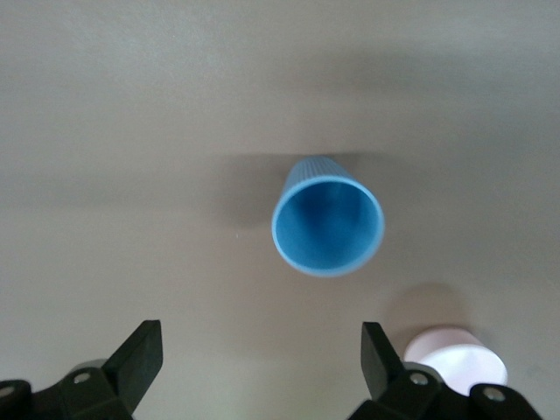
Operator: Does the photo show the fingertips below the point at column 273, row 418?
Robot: No.
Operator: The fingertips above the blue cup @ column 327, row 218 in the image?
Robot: No.
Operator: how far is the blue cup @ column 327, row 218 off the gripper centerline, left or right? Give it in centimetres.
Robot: To line the gripper up with the blue cup @ column 327, row 218, it needs to move 5.7 cm right.
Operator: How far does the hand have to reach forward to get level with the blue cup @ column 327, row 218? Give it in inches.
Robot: Depth-wise, along the approach, the blue cup @ column 327, row 218 lies in front of the fingers by 7.7 in.
